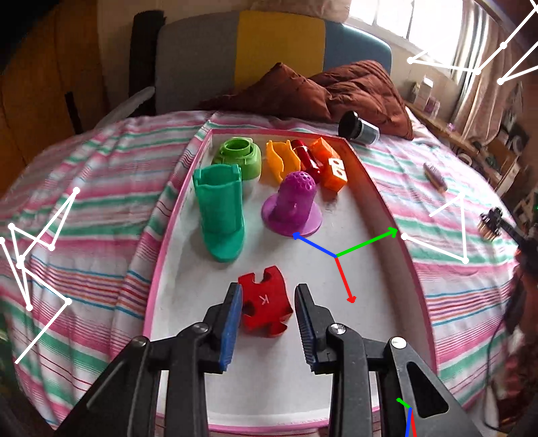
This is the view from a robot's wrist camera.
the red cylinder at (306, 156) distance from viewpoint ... 22.3 cm
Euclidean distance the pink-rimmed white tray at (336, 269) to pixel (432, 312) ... 11.4 cm
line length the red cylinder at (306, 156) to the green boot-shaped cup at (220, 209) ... 13.1 cm
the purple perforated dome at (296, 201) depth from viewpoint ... 16.7 cm
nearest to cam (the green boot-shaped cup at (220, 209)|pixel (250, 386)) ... pixel (250, 386)
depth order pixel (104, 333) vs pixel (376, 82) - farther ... pixel (376, 82)
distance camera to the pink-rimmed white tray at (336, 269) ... 16.3 cm
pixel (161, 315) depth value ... 11.6 cm
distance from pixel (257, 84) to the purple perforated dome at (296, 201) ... 29.3 cm
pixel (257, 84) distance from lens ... 30.9 cm
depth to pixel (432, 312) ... 14.0 cm
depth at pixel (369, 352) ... 6.5 cm
